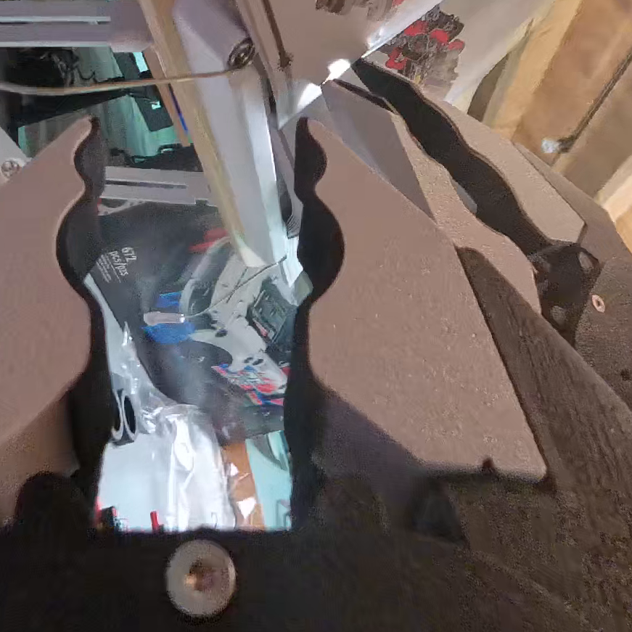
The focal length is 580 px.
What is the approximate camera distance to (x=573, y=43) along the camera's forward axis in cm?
429.0

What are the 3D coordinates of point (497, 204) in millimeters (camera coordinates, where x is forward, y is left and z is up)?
(226, -63, 44)

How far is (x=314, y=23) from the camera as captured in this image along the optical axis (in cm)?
16.3

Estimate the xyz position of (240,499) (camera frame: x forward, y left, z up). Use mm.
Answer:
(773, 102, -208)

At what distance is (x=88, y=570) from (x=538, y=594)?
39mm

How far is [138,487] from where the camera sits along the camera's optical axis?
1.711 ft

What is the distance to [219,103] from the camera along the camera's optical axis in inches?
7.04

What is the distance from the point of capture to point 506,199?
222mm

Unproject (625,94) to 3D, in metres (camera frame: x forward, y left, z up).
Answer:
(4.072, -1.987, 1.513)

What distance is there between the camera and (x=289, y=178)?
0.807ft

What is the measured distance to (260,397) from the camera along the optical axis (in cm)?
73.5

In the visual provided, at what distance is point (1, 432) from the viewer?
0.212 feet

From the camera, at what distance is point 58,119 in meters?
2.32
